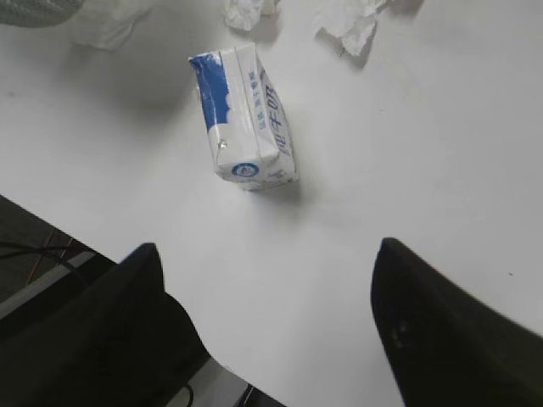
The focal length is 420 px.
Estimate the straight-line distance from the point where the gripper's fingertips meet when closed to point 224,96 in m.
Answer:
0.122

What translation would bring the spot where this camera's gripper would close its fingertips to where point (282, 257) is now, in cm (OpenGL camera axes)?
(0.8, -2.5, -18.4)

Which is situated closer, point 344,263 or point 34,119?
point 344,263

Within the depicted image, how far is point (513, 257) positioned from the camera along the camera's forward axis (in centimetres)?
28.5

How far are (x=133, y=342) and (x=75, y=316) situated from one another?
0.074ft

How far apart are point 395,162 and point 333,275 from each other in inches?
3.68

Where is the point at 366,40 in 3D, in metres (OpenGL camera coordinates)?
(0.066, 0.106, -0.299)

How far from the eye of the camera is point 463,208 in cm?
29.3

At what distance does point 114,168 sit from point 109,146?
0.018 metres

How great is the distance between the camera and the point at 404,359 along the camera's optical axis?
0.100 meters

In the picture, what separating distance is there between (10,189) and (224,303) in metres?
0.199

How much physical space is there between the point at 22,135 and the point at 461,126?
1.127ft

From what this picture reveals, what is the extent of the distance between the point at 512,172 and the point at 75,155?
328 millimetres

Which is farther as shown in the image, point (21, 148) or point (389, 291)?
point (21, 148)

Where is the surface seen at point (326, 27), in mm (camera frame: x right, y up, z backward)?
(38, 116, -301)

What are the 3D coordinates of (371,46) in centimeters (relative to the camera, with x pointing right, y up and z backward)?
(7.4, 10.7, -31.6)

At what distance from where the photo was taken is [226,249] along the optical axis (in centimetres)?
31.1

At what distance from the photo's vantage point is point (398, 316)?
0.337 feet

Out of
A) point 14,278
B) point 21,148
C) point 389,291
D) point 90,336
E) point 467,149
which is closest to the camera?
point 90,336

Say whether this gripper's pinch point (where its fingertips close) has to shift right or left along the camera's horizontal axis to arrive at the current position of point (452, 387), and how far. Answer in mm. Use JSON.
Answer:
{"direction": "right", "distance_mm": 34}

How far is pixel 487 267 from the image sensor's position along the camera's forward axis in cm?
28.7

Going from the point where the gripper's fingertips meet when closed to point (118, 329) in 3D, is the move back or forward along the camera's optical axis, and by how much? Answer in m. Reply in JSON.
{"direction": "back", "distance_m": 0.031}

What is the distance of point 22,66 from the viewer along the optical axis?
0.352 m

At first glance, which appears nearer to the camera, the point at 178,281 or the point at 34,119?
the point at 178,281

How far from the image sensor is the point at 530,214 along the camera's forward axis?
287 mm

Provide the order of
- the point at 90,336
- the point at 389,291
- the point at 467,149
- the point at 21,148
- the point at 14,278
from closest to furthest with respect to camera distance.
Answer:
the point at 90,336 < the point at 389,291 < the point at 467,149 < the point at 21,148 < the point at 14,278

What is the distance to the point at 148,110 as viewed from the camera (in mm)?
332
